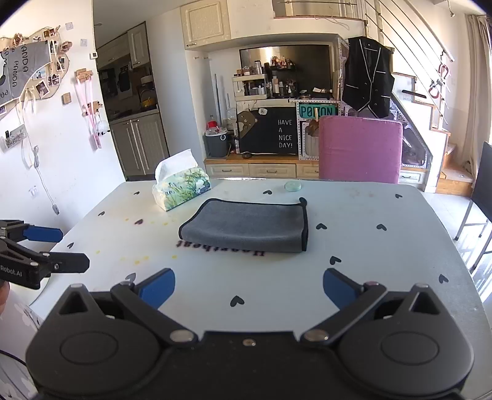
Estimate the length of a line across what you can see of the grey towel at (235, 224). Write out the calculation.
True span: about 29.9 cm
Edges: (182, 224), (307, 224)
Apparent span = 307 - 182 = 125 px
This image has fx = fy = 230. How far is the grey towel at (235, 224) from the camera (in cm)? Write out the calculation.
Distance from the camera = focal length * true span / apparent span = 230 * 29.9 / 125 = 55.0 cm
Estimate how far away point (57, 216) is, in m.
0.890
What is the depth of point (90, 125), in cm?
104.1
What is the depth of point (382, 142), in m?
1.644
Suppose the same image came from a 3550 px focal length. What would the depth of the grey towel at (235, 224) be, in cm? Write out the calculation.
Distance from the camera = focal length * true span / apparent span = 3550 * 29.9 / 125 = 849.2 cm
